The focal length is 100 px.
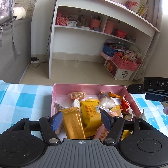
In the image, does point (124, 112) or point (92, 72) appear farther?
point (92, 72)

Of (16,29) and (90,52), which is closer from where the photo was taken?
(16,29)

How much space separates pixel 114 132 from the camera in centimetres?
6.8

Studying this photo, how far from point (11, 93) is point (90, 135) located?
10.81 inches

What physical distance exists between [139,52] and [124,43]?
0.894 ft

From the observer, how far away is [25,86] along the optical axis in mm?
293

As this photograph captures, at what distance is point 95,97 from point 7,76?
50.6 centimetres

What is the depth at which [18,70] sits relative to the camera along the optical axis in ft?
2.00

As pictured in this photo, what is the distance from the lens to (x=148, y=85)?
0.12m

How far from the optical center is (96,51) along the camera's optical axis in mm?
1237

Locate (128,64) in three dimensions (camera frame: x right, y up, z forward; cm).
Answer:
(48.0, 21.1, 95.0)

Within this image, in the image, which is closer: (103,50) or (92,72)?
(92,72)

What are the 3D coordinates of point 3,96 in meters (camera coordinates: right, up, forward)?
(-0.260, -0.037, 0.228)

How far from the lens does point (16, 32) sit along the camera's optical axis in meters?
0.44

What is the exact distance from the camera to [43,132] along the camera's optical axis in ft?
0.21

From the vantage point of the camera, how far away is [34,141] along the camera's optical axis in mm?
52

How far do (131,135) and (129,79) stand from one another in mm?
1227
